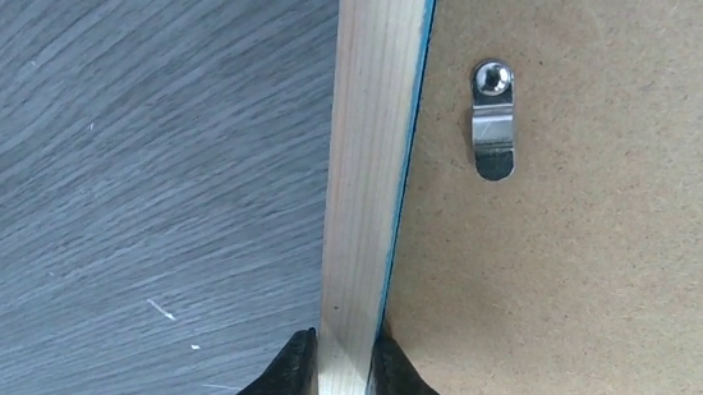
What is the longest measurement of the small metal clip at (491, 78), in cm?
Best guess, 2.5 centimeters.
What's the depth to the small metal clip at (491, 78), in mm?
About 110 millimeters.
